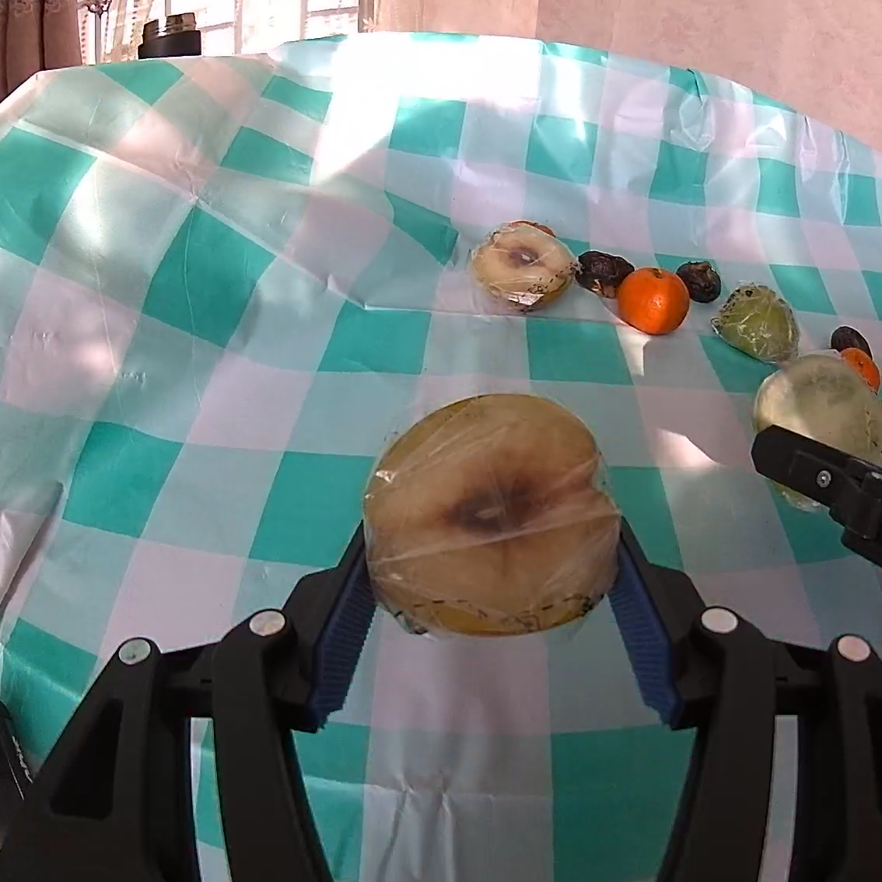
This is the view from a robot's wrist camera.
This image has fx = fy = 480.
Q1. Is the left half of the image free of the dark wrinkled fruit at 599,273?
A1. Yes.

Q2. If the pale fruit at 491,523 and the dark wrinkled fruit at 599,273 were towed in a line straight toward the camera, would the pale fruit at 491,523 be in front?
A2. Yes.

